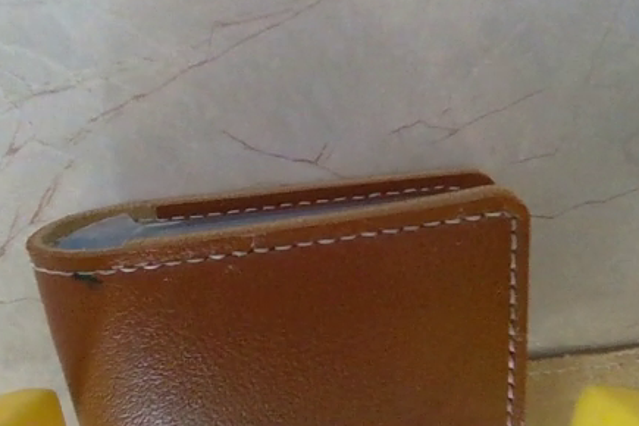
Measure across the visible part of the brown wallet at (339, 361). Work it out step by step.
True size ≈ 7.1 cm
Edges: (60, 361), (525, 361)
Size in pixels = 525 - 60 = 465 px
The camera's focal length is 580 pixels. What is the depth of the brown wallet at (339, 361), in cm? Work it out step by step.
Depth = focal length * true size / size in pixels = 580 * 7.1 / 465 = 8.9 cm
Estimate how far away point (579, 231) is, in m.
0.107
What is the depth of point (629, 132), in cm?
10.2
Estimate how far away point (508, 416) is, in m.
0.094
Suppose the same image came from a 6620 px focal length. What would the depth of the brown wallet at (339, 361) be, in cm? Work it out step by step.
Depth = focal length * true size / size in pixels = 6620 * 7.1 / 465 = 101.1 cm
